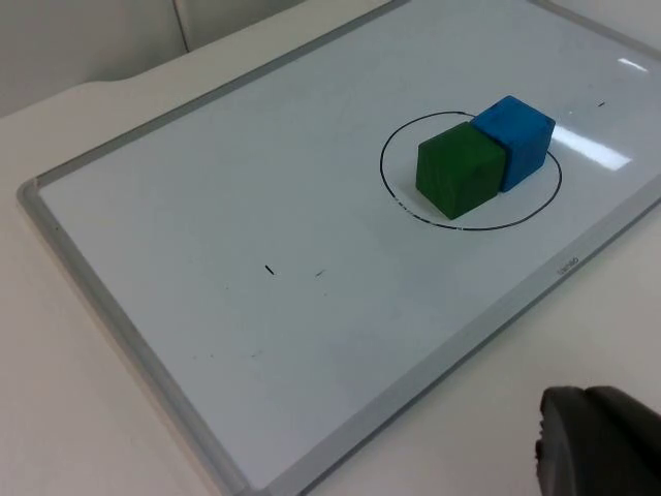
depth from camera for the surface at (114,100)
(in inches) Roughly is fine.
Roughly 27 inches from the viewpoint.
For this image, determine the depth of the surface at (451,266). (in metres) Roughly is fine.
0.49 metres from the camera.
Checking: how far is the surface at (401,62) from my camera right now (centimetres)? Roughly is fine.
68 centimetres or so.
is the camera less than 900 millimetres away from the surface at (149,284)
yes
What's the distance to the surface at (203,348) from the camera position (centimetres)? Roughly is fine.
The surface at (203,348) sits about 46 centimetres away.
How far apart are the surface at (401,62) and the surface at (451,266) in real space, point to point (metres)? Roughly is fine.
They're about 0.29 metres apart.
